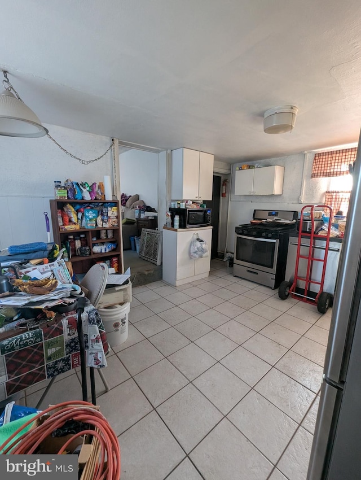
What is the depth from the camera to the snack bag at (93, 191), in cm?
245.3
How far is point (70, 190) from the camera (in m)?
2.29
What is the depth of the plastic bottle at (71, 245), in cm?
243.4
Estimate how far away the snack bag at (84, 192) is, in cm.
236.3
